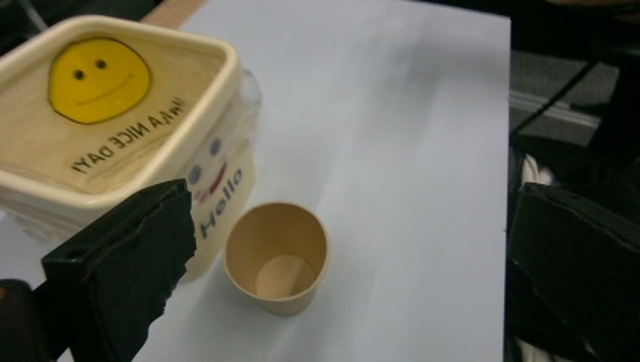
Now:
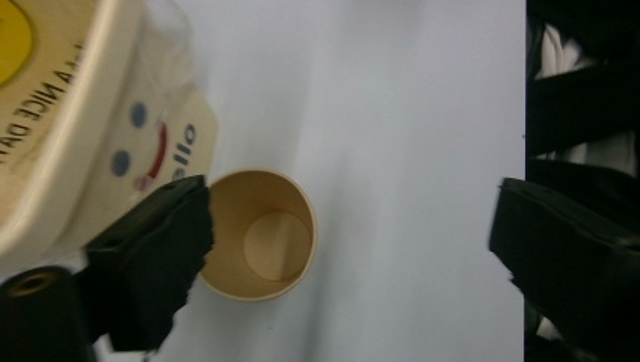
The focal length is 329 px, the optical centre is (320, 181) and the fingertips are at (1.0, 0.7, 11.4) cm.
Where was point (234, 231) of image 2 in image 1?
[253, 261]
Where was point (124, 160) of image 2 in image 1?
[197, 173]
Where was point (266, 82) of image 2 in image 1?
[300, 156]
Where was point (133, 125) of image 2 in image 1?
[210, 152]
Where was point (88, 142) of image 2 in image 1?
[187, 149]
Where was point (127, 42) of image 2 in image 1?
[227, 97]
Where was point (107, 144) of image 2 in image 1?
[194, 158]
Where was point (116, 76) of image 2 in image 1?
[215, 114]
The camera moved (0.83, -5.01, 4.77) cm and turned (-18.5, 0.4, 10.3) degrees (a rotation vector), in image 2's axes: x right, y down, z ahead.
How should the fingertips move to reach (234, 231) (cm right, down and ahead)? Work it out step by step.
In image 1: (253, 261)
Lens distortion: small
Without the rotation = (253, 261) rotated by (18.5, -0.4, -10.3) degrees = (258, 164)
Disparity in y = 164 - 231 = -67 px
Pixels from centre = 164 - 181 = -17 px
Depth = (focal length × move down - pixels from centre × move ahead) / disparity = (329 × (-5.01) - (-17) × 4.77) / (-67) = (-1648.29 - (-81.09)) / (-67) = -1567.2 / (-67) = 23.4 cm
Right of the camera = (x - centre x) × depth / focal length = (234 - 320) × 23.4 / 329 = -6.1 cm
Down from the camera = (y - centre y) × depth / focal length = (231 - 181) × 23.4 / 329 = 3.6 cm
Offset = (right, down, depth) - fingertips = (-6.1, 3.6, 23.4) - (1.0, 0.7, 11.4) = (-7.1, 2.9, 12.0) cm
Between the fingers? no
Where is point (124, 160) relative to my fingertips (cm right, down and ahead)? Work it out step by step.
In image 1: (197, 173)
Lens distortion: small
Without the rotation = (197, 173) rotated by (18.5, -0.4, -10.3) degrees = (179, 87)
Disparity in y = 87 - 160 = -73 px
Pixels from centre = 87 - 181 = -94 px
Depth = (focal length × move down - pixels from centre × move ahead) / disparity = (329 × (-5.01) - (-94) × 4.77) / (-73) = (-1648.29 - (-448.38)) / (-73) = -1199.91 / (-73) = 16.4 cm
Right of the camera = (x - centre x) × depth / focal length = (124 - 320) × 16.4 / 329 = -9.8 cm
Down from the camera = (y - centre y) × depth / focal length = (160 - 181) × 16.4 / 329 = -1.0 cm
Offset = (right, down, depth) - fingertips = (-9.8, -1.0, 16.4) - (1.0, 0.7, 11.4) = (-10.8, -1.7, 5.0) cm
Between the fingers? no
